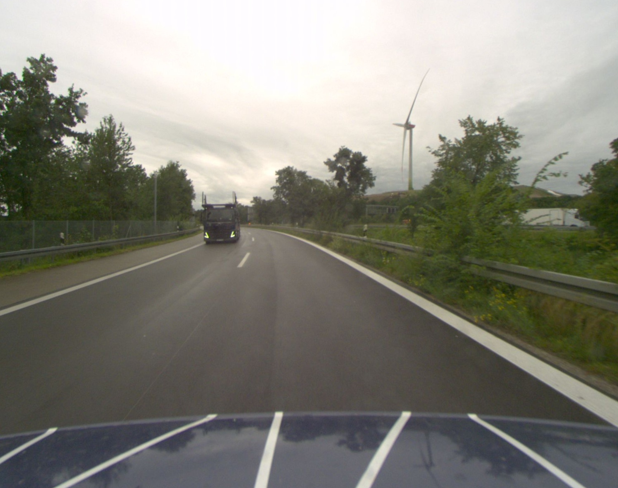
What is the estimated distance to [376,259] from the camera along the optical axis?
1249cm

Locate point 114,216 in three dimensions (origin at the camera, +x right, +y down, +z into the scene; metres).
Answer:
(-17.15, -2.41, 31.68)

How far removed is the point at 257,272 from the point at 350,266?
305cm

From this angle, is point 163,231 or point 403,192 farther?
point 403,192

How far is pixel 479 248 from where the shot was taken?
25.9 ft

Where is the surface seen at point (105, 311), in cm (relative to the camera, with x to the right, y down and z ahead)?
(-406, 134, 726)

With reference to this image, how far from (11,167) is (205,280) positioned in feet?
51.3

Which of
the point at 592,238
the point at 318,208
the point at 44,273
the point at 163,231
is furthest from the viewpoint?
the point at 318,208

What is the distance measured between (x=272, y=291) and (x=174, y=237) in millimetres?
33890

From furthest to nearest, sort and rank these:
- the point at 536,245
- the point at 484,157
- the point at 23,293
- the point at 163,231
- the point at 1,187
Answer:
the point at 163,231, the point at 484,157, the point at 1,187, the point at 23,293, the point at 536,245

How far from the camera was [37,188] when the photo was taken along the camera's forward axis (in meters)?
20.1

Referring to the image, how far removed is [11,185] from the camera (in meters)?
21.2

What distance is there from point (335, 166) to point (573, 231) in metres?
33.2

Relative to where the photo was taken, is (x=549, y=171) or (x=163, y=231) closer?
(x=549, y=171)

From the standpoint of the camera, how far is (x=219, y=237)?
2756 cm

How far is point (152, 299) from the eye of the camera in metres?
8.20

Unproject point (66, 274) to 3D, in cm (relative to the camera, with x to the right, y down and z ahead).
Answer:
(-885, 110, 1309)

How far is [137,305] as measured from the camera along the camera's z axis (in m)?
7.71

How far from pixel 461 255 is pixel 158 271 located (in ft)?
33.2

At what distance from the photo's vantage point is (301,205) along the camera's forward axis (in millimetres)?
63106

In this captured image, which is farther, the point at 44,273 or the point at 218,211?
the point at 218,211

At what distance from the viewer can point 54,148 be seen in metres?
19.8

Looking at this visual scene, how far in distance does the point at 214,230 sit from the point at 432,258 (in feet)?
70.3
